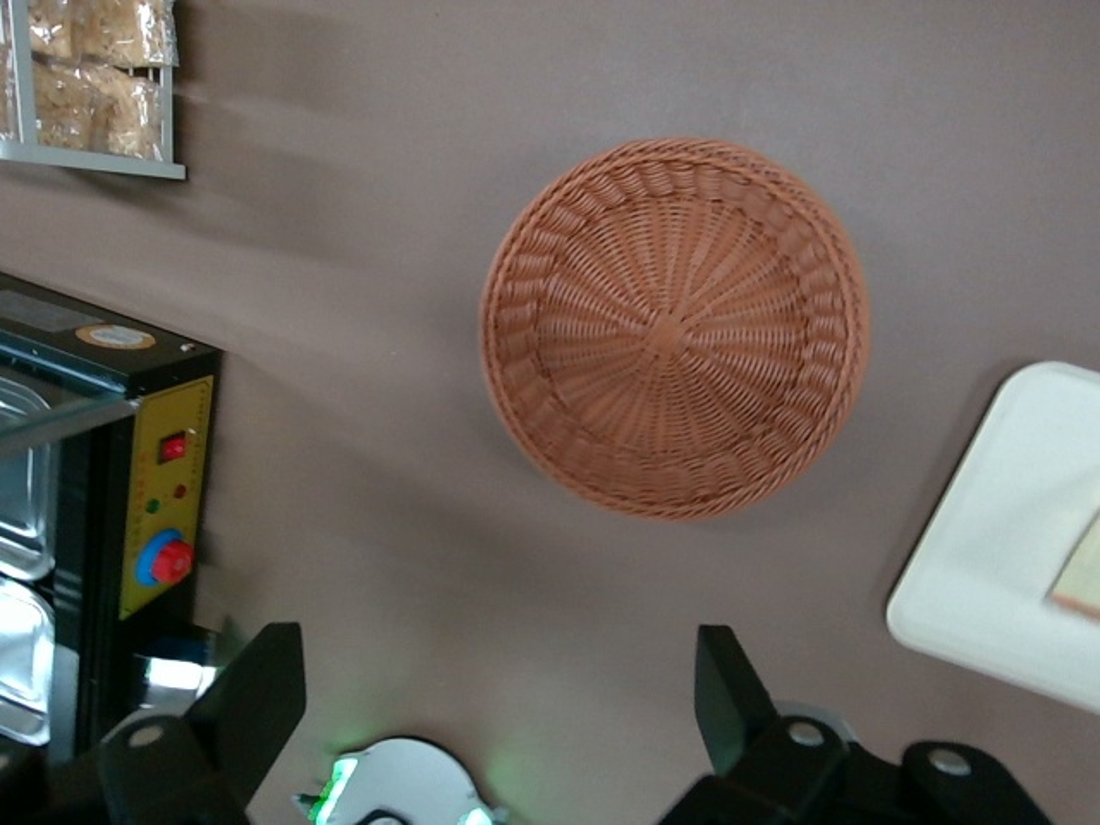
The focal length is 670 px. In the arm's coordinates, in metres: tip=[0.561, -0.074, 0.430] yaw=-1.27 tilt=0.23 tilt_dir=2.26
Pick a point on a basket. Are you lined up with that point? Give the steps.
Basket: pixel (674, 308)
Where the gripper would land: (640, 362)
Offset right in the image ≈ 0.027 m
Offset up in the image ≈ 0.044 m
Image right, in the arm's axes = (cos(yaw), sin(yaw)) = (cos(-1.27), sin(-1.27)) = (0.296, -0.955)
Image up, in the arm's axes = (-sin(yaw), cos(yaw)) = (0.955, 0.296)
Move = offset right × image right + offset up × image up = 0.027 × (0.296, -0.955) + 0.044 × (0.955, 0.296) = (0.050, -0.013) m
New position = tip + move = (0.561, -0.074) + (0.050, -0.013) = (0.611, -0.087) m
Length of the move = √(0.050² + (-0.013)²) = 0.052 m
Lined up (within 0.02 m)? 0.052 ≥ 0.02, so no
